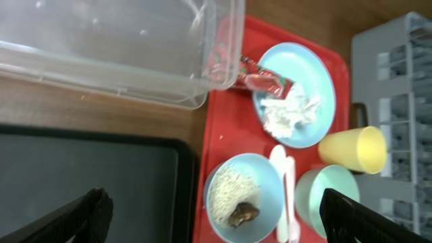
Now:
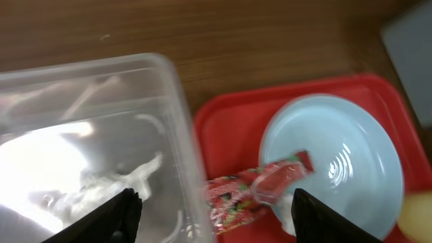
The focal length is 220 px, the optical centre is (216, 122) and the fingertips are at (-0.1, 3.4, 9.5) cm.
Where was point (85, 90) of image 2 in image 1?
out of view
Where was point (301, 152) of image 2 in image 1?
[289, 81]
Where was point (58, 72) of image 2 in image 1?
out of view
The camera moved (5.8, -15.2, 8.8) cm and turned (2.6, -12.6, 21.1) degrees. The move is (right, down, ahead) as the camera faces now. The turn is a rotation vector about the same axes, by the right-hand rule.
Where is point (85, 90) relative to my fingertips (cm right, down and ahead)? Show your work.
Match in image 1: out of view, so can't triangulate
Depth by eye ≈ 19.9 cm
Right of the camera ≈ -12.0 cm
Down from the camera ≈ -2.9 cm
From the fingertips = (right, down, depth) - fingertips = (-12.0, -2.9, 19.9) - (-0.1, 3.4, 9.5) = (-11.9, -6.3, 10.4) cm
Between the fingers? no
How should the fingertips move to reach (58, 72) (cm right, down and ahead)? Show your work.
Match in image 1: out of view, so can't triangulate
Depth by eye ≈ 16.4 cm
Right of the camera ≈ -12.0 cm
Down from the camera ≈ -3.8 cm
From the fingertips = (right, down, depth) - fingertips = (-12.0, -3.8, 16.4) - (-0.1, 3.4, 9.5) = (-11.9, -7.2, 6.9) cm
Between the fingers? no
